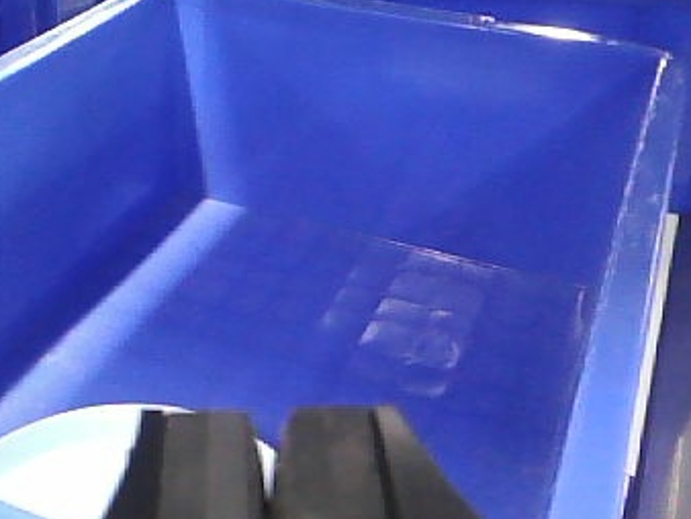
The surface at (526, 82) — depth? The depth is 0.623 meters.
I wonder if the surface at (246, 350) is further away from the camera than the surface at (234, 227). no
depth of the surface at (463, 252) It's roughly 0.680 meters from the lens.
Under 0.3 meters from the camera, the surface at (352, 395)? no
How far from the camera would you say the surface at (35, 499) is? 0.481 meters.
